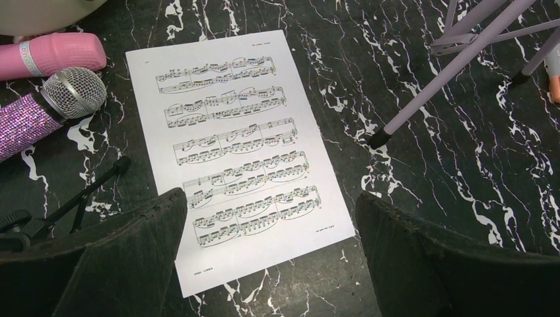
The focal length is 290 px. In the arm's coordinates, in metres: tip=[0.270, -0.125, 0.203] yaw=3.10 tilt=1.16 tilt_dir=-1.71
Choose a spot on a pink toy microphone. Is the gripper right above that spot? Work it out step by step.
Pink toy microphone: pixel (35, 57)
Spot straight below the gripper: (237, 220)
Gap right in the image ≈ -0.215 m
Gap up in the image ≈ 0.156 m
Image right, in the arm's axes = (cos(yaw), sin(yaw)) = (cos(3.10), sin(3.10)) = (-0.999, 0.042)
Image up, in the arm's axes = (-sin(yaw), cos(yaw)) = (-0.042, -0.999)
Move = gap right * image right + gap up * image up = -0.215 * (-0.999, 0.042) + 0.156 * (-0.042, -0.999) = (0.208, -0.165) m
Target = tip + move = (0.270, -0.125) + (0.208, -0.165) = (0.478, -0.290) m
Distance to move = sqrt(0.208^2 + (-0.165)^2) = 0.265 m
Lined up (within 0.02 m)? 0.265 >= 0.02, so no
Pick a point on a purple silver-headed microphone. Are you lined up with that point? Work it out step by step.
Purple silver-headed microphone: pixel (70, 98)
Spot straight below the gripper: (237, 220)
Gap right in the image ≈ -0.174 m
Gap up in the image ≈ 0.113 m
Image right, in the arm's axes = (cos(yaw), sin(yaw)) = (cos(3.10), sin(3.10)) = (-0.999, 0.042)
Image up, in the arm's axes = (-sin(yaw), cos(yaw)) = (-0.042, -0.999)
Move = gap right * image right + gap up * image up = -0.174 * (-0.999, 0.042) + 0.113 * (-0.042, -0.999) = (0.169, -0.120) m
Target = tip + move = (0.270, -0.125) + (0.169, -0.120) = (0.439, -0.245) m
Distance to move = sqrt(0.169^2 + (-0.120)^2) = 0.207 m
Lined up (within 0.02 m)? 0.207 >= 0.02, so no
